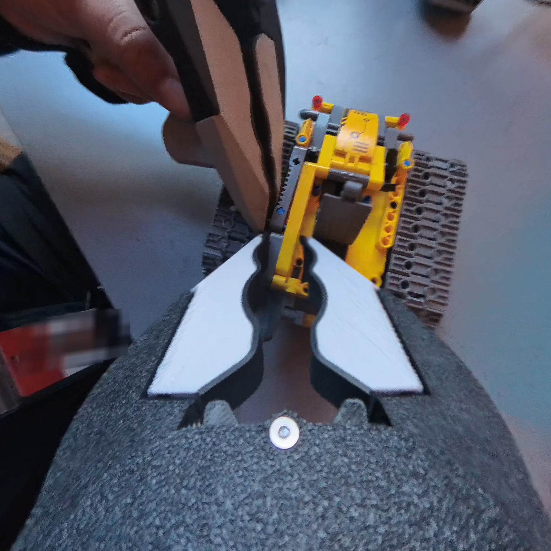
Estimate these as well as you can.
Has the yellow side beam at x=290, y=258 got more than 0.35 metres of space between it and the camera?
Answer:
no
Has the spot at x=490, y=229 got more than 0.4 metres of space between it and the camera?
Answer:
no
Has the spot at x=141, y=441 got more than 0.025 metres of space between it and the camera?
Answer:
yes
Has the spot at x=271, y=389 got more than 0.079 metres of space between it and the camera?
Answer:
yes
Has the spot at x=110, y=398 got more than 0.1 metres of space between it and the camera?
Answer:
no
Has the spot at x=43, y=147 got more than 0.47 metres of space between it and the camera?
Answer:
no
